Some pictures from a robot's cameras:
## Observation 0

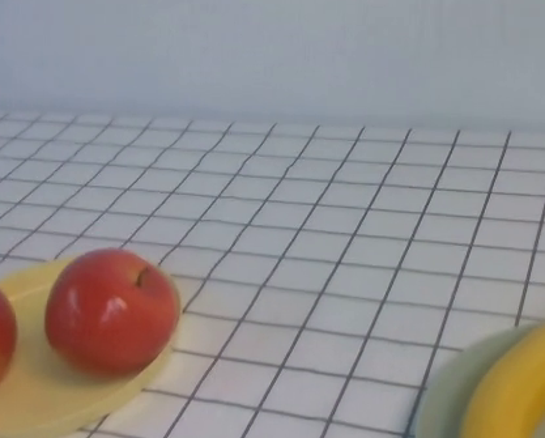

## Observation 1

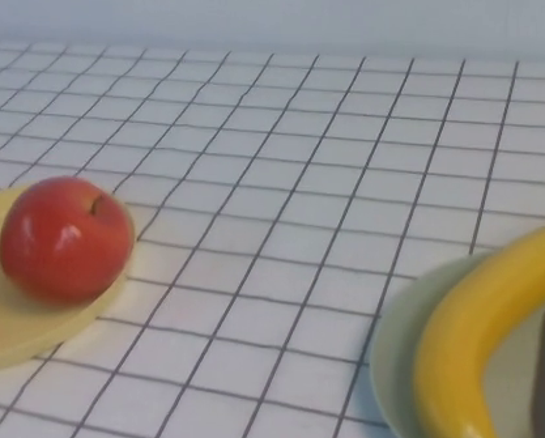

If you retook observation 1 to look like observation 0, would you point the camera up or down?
Up.
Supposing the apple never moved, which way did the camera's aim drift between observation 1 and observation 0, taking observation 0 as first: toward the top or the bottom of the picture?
The bottom.
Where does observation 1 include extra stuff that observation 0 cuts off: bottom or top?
Bottom.
